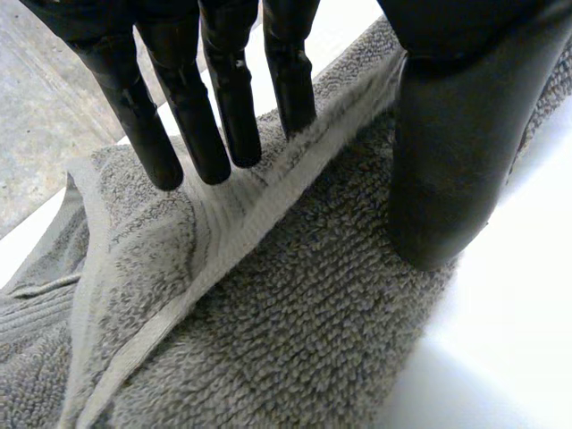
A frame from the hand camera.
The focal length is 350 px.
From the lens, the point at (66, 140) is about 0.535 meters away.
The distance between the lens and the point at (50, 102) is 0.514 meters.
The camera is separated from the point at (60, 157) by 0.532 meters.
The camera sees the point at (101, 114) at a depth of 0.562 meters.
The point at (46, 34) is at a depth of 0.499 meters.
